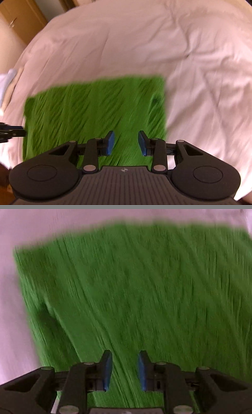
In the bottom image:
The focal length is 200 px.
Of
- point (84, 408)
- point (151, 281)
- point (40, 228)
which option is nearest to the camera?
point (84, 408)

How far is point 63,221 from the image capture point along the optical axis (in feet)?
0.89

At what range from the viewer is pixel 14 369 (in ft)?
0.58

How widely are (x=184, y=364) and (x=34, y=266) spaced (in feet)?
0.63

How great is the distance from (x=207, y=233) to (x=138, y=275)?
5.79 inches

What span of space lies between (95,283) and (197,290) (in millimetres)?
119

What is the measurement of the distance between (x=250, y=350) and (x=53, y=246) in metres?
0.28

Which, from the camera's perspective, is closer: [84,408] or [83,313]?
[84,408]

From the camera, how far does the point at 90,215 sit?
288 millimetres

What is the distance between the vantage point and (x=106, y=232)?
0.22 m

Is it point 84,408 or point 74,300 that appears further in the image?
point 74,300

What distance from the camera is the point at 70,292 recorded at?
0.639ft

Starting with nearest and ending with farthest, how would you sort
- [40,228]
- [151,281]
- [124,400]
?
[124,400] < [151,281] < [40,228]

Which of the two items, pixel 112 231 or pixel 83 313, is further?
pixel 112 231

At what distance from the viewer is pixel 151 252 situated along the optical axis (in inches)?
8.89

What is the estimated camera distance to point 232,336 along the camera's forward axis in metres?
0.21

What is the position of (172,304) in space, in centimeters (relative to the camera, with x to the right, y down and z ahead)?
(5.1, -0.7, 21.2)

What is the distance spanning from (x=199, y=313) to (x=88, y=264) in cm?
13.6

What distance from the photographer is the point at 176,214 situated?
340 mm

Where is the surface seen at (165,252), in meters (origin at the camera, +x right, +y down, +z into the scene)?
(0.049, -0.073, 0.231)

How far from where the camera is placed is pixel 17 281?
0.21 metres

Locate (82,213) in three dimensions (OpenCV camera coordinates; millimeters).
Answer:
(-71, -159, 286)

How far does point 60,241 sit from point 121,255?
7.4 centimetres
